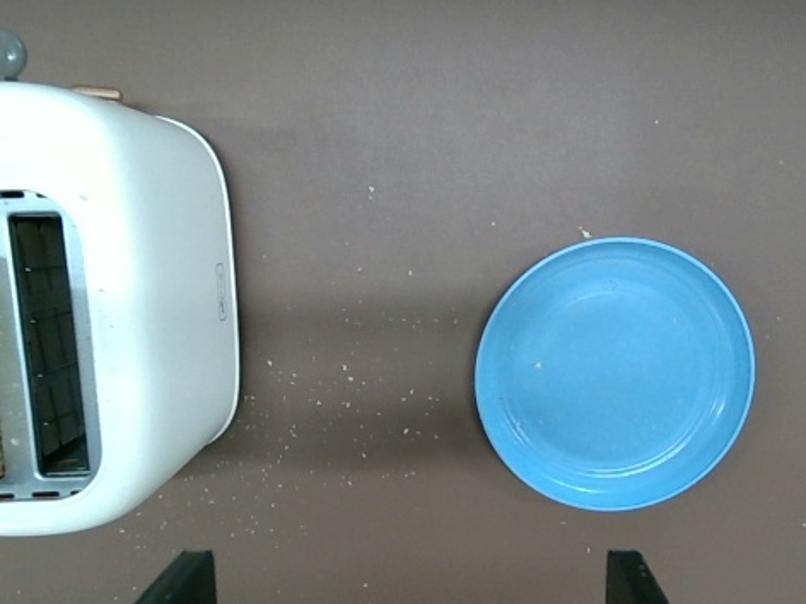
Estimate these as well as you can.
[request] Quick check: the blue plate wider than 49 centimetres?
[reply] no
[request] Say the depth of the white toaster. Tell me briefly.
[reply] Close to 30.2 centimetres.
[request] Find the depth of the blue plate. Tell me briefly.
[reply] Depth: 48.2 centimetres.
